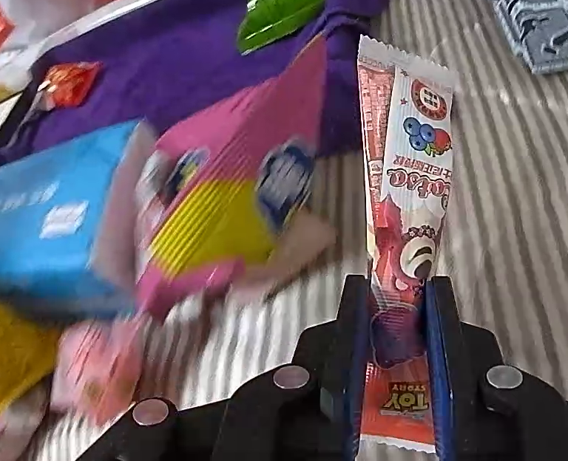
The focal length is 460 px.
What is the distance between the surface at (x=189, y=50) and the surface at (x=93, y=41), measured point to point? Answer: They're about 13.9 centimeters apart.
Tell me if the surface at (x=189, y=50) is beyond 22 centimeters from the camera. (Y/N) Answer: Y.
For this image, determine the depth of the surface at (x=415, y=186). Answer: Somewhere near 11.4 centimeters.
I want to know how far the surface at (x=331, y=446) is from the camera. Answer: Close to 6.9 centimeters.
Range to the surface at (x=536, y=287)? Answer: 15.5 centimeters, roughly.
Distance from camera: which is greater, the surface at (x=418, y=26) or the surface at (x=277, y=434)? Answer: The surface at (x=418, y=26) is the more distant one.
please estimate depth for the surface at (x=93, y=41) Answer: About 41.2 centimeters from the camera.
